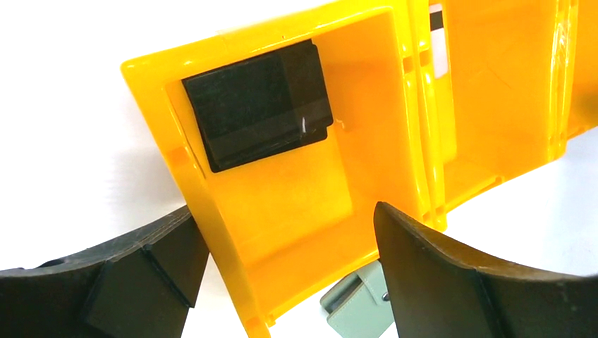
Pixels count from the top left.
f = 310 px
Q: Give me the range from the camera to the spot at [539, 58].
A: Roughly 20.1 cm.
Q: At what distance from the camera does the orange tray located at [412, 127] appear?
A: Roughly 15.7 cm.
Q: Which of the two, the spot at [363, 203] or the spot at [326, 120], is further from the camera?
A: The spot at [363, 203].
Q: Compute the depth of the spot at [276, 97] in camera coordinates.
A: Roughly 15.9 cm.
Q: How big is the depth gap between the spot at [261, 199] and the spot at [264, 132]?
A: Roughly 4.3 cm.
